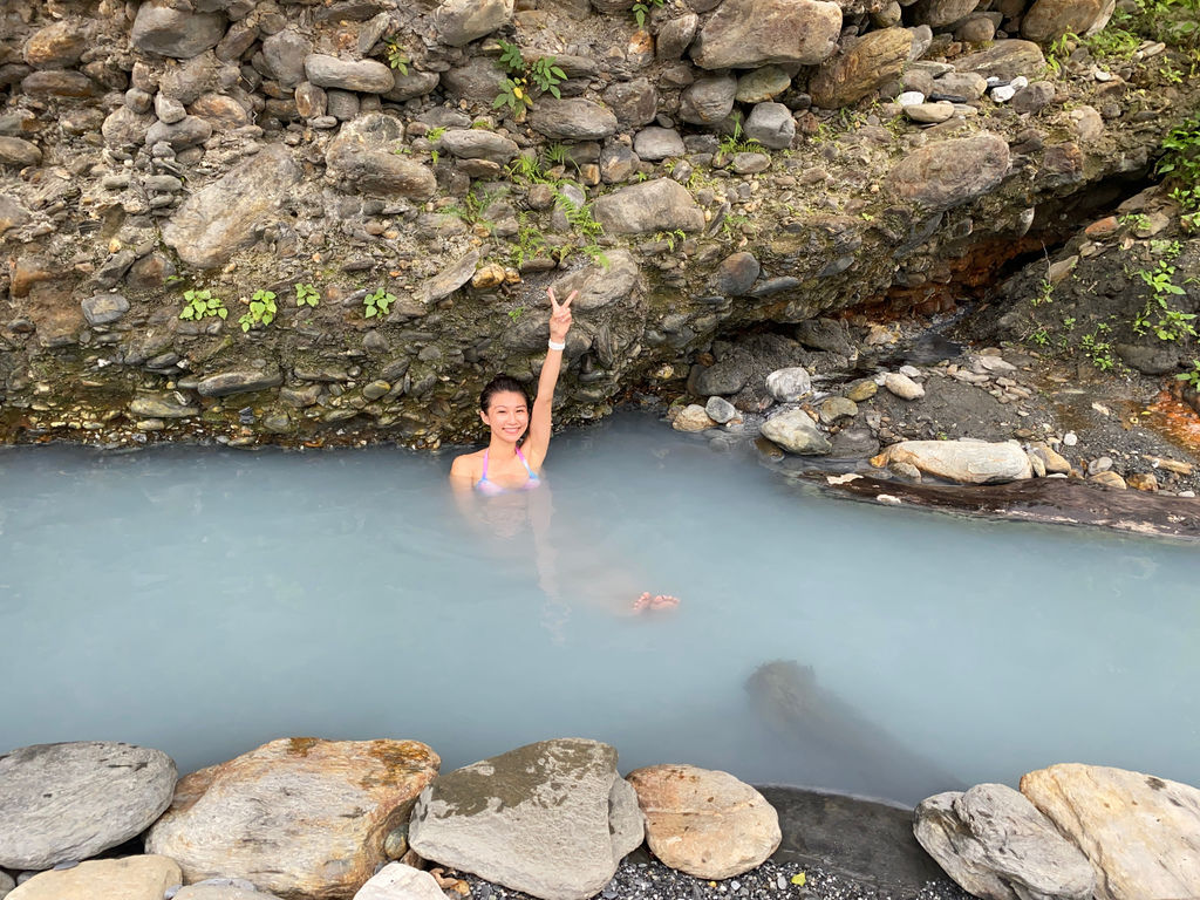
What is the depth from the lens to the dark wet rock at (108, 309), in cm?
449.2
